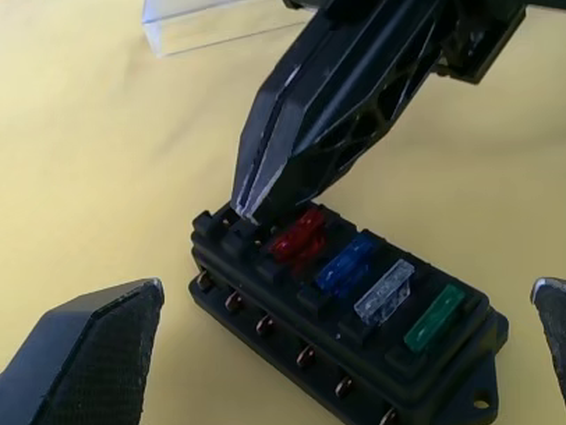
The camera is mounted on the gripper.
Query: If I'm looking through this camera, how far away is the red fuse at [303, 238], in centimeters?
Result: 15.5cm
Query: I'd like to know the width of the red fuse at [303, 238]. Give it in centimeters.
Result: 1.1cm
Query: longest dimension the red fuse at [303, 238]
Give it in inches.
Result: 0.7in
